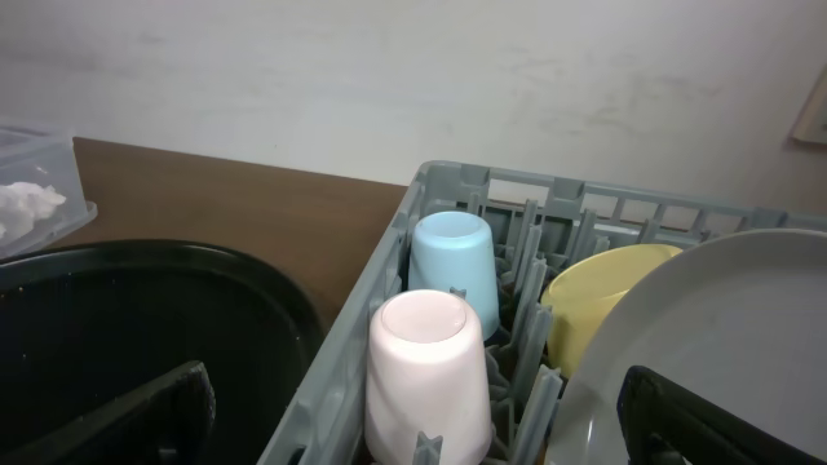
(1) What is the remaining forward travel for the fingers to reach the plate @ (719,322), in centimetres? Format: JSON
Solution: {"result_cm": 8.7}
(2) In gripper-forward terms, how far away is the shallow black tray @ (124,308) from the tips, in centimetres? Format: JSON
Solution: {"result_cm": 22.1}
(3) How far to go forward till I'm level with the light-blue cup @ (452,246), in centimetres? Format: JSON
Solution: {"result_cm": 18.5}
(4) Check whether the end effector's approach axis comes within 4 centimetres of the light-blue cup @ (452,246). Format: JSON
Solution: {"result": false}
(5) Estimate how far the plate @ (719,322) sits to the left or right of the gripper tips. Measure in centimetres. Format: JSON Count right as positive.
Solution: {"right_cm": 14.3}
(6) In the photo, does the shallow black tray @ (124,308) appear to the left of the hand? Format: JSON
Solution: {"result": true}
